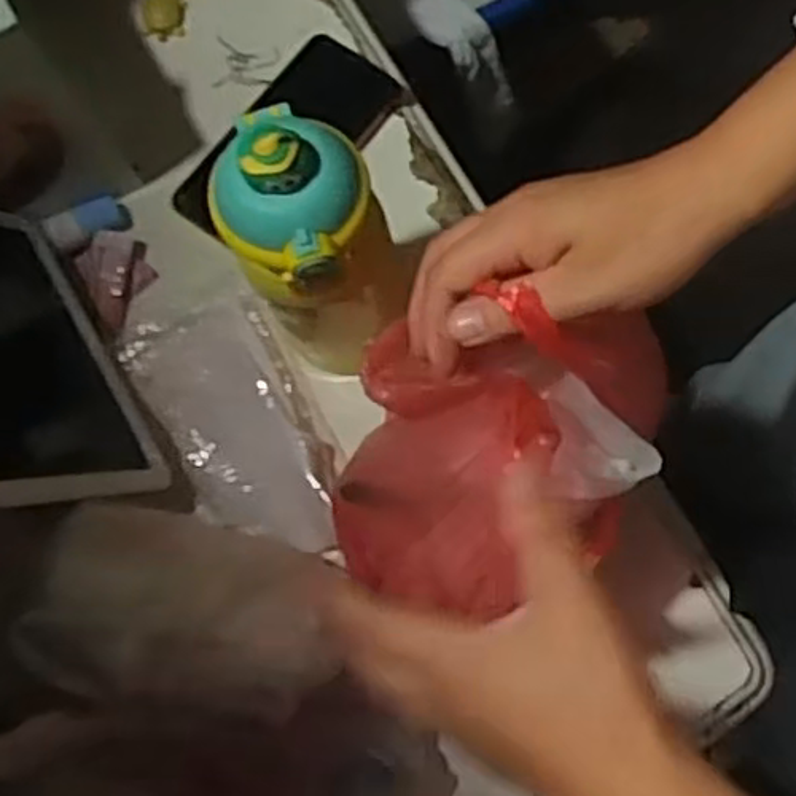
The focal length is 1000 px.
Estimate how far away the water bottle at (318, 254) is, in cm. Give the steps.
Endpoints: (240, 118), (381, 329)
True span ≈ 13.5 cm
Span in the image = √((381 - 240)² + (329 - 118)²) = 254 px
Depth = focal length · true span / span in the image = 1000 · 13.5 / 254 = 53.1 cm
